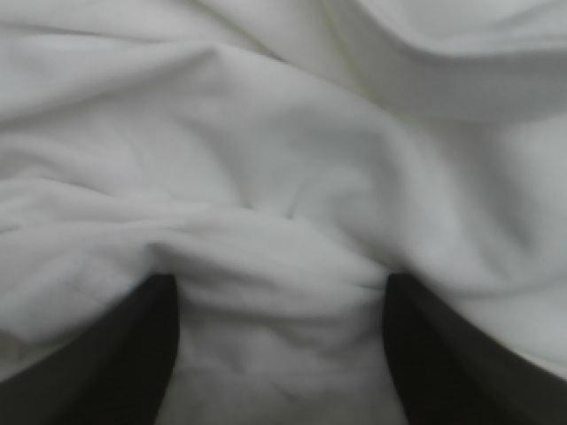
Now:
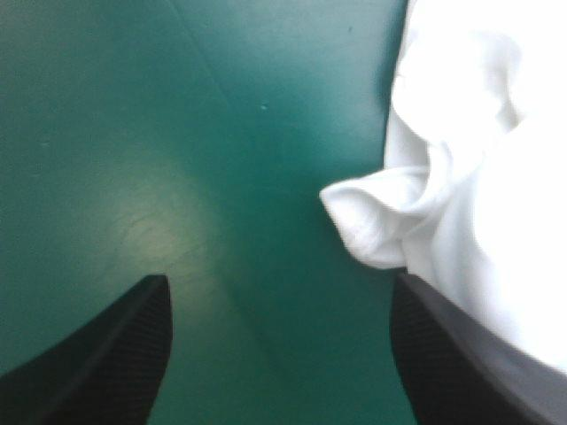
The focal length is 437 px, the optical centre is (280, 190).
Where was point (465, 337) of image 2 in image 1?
on the gripper
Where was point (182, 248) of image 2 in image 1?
out of view
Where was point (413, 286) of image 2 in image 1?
on the gripper
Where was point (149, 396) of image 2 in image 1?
on the gripper
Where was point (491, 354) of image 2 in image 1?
on the gripper
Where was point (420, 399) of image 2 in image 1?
on the gripper
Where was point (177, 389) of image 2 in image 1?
out of view
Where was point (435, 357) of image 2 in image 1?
on the gripper
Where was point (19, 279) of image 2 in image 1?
out of view
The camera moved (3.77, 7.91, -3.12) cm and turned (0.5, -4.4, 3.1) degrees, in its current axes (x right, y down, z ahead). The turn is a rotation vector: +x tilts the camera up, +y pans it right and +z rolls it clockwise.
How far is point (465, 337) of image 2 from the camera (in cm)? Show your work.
In image 1: it moves with the camera, so can't triangulate
Depth ≈ 8.5 cm
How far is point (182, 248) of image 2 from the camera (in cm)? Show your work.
In image 1: out of view, so can't triangulate
Depth ≈ 17.9 cm
